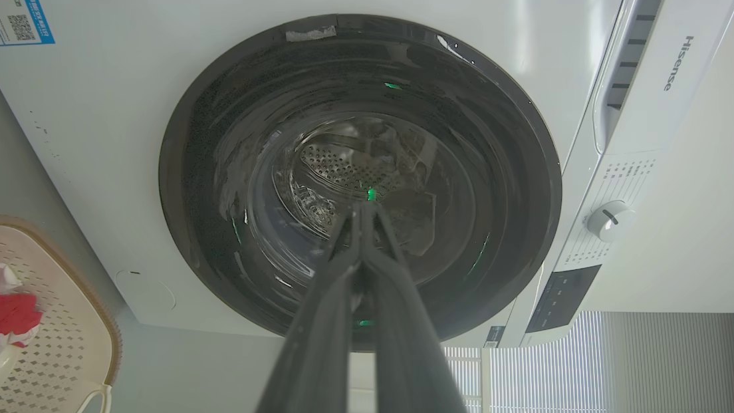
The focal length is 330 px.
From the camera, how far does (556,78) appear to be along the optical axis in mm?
344

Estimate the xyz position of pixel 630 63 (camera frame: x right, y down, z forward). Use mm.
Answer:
(288, -156, 338)

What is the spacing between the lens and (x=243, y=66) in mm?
324

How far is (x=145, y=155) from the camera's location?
1.412ft

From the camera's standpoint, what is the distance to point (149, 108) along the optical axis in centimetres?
39.1

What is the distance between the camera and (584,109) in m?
0.368

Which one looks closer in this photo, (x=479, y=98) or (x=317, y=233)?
(x=479, y=98)

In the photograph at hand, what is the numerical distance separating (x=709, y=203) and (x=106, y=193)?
96.6 centimetres

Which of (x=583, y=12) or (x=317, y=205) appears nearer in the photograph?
(x=583, y=12)

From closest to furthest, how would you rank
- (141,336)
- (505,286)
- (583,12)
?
(583,12), (505,286), (141,336)

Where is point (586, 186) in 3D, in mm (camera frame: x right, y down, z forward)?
(297, -27, 433)

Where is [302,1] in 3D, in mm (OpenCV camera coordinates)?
(-64, -203, 312)

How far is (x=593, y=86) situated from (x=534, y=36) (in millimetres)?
98

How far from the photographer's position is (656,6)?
0.305m

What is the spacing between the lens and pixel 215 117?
360 mm

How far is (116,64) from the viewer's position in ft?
1.195

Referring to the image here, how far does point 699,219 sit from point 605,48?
17.30 inches

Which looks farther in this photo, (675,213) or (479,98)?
(675,213)

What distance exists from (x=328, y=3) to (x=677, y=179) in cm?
58.9

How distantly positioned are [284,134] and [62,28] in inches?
10.83

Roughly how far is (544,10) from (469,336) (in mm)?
536

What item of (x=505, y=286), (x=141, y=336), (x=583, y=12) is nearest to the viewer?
(x=583, y=12)

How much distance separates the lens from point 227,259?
1.578 feet
